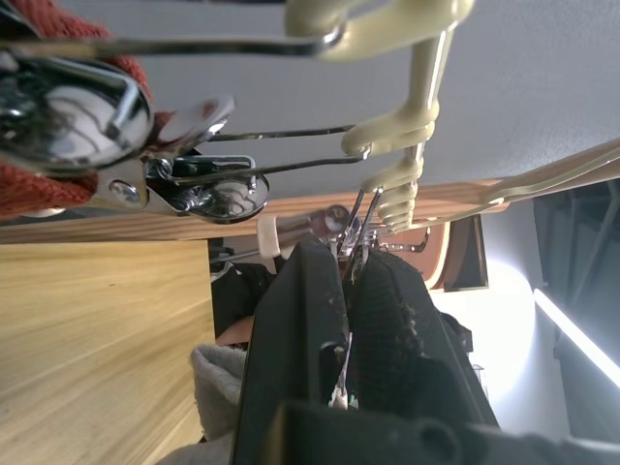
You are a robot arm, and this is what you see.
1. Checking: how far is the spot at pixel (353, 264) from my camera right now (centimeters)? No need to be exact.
9 centimeters.
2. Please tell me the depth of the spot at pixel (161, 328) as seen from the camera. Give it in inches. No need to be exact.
17 inches.
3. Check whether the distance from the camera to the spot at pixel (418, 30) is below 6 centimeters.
No.
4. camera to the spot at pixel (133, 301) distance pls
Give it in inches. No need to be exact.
15 inches.
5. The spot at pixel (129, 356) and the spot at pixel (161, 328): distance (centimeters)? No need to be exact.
6 centimeters.
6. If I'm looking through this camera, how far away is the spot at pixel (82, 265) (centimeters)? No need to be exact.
34 centimeters.
